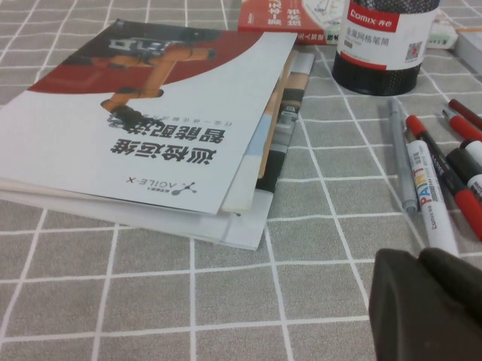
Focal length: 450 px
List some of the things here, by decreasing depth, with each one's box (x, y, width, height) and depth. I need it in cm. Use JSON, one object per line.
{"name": "red and black pen", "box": [448, 99, 34, 30], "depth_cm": 41.4}
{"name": "red and black pen", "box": [442, 109, 40, 32], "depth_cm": 38.3}
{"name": "magazine", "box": [0, 20, 296, 194], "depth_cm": 37.2}
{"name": "gray pen", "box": [388, 99, 30, 115], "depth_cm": 30.7}
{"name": "red and black pen", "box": [406, 115, 76, 126], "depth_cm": 30.6}
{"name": "magazine", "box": [0, 53, 314, 197], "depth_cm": 29.4}
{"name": "magazine", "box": [221, 50, 76, 163], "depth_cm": 29.1}
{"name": "magazine", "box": [224, 52, 90, 162], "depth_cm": 28.8}
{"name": "white paint marker", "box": [407, 141, 52, 115], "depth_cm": 28.7}

